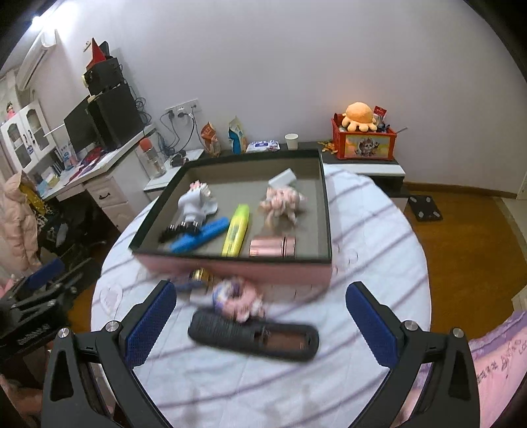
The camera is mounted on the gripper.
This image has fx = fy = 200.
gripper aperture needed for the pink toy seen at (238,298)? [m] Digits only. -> 0.053
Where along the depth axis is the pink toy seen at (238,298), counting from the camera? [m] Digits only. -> 0.211
